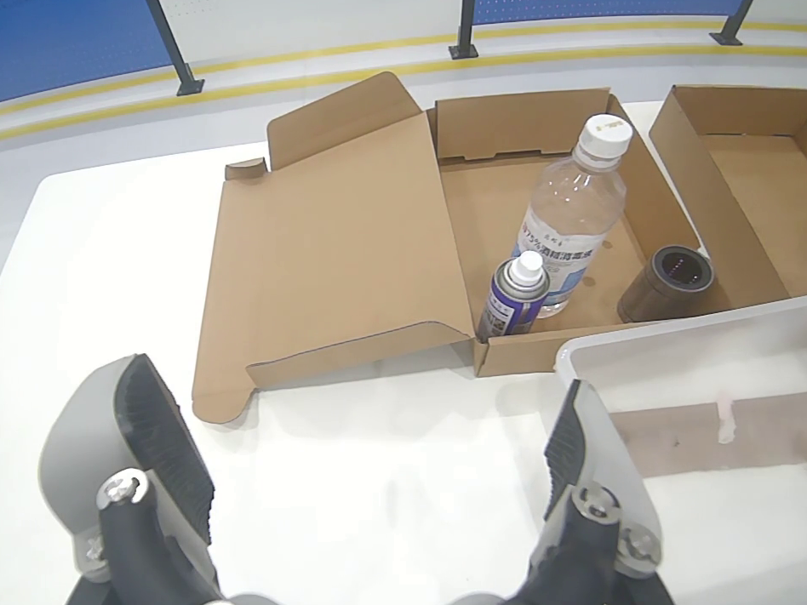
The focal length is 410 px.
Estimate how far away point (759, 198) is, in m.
0.449
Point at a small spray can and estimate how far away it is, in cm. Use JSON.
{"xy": [521, 282], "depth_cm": 30.3}
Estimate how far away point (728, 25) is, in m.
1.977
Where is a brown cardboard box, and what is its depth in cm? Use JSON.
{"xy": [793, 185], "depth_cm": 45.5}
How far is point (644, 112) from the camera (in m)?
0.532
